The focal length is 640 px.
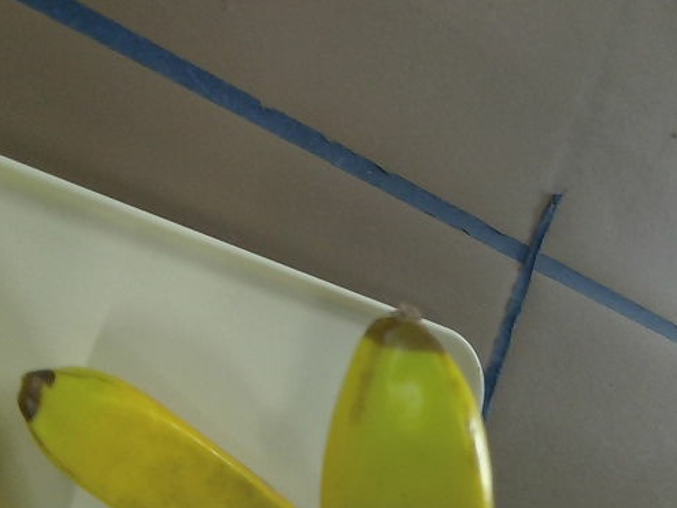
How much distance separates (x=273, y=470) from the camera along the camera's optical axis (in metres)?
0.276

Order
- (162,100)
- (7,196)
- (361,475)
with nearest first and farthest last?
(361,475) < (7,196) < (162,100)

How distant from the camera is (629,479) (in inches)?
15.21

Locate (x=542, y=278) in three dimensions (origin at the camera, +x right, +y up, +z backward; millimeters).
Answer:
(109, -13, -340)

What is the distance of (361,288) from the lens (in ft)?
0.955

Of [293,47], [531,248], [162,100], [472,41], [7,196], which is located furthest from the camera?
[531,248]

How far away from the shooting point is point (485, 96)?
0.313 m

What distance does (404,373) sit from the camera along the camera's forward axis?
0.139 m

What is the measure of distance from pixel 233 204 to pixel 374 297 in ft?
0.261

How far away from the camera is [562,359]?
35.2 cm

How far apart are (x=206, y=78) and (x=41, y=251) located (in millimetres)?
90

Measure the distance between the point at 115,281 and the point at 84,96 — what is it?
69 millimetres

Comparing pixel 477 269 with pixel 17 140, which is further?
pixel 477 269

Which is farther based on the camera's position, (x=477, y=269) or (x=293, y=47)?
(x=477, y=269)

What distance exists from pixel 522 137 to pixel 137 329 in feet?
0.687

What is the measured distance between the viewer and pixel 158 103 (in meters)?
0.245

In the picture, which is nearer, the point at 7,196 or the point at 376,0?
the point at 7,196

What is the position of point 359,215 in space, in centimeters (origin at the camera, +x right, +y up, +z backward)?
(1.0, 1.7, -28.8)

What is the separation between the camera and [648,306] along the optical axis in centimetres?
38.1

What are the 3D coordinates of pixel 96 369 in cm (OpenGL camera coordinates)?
(-9.0, -4.3, -24.1)

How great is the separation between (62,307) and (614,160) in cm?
29.4

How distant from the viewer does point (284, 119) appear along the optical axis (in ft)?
0.879

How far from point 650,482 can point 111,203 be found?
14.12 inches
